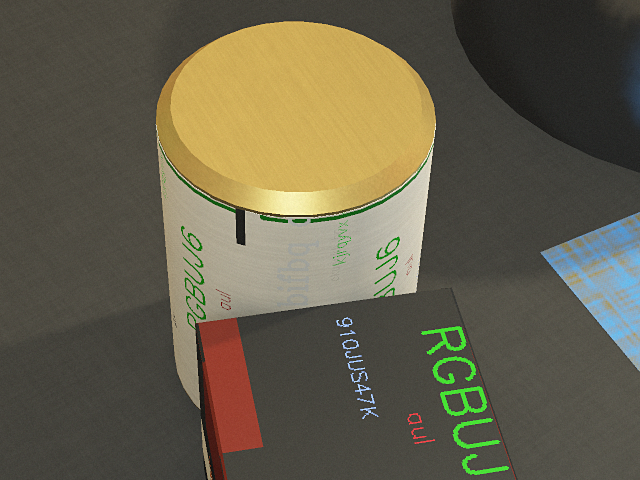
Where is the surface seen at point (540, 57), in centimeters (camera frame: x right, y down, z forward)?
(7.9, -6.5, 50.8)

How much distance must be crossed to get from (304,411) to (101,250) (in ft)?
0.498

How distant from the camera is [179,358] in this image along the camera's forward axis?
434 mm

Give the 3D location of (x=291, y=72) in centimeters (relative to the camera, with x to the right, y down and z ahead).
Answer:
(-0.8, -4.5, 38.3)

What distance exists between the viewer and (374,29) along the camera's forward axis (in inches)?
22.31

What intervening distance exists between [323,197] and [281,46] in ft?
0.186

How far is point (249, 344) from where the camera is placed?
1.213 feet

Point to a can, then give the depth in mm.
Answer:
(289, 176), 356 mm

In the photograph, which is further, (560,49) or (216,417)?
(560,49)

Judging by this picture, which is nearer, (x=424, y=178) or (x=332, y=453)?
(x=332, y=453)

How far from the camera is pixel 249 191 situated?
13.94 inches

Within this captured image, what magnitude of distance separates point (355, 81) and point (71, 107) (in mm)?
182

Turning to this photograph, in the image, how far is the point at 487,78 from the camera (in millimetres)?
544

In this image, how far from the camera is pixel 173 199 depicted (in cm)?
37.5

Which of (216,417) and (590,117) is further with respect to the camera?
(590,117)

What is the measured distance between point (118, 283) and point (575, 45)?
176mm

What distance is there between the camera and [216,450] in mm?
356

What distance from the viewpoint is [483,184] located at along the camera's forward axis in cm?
51.0
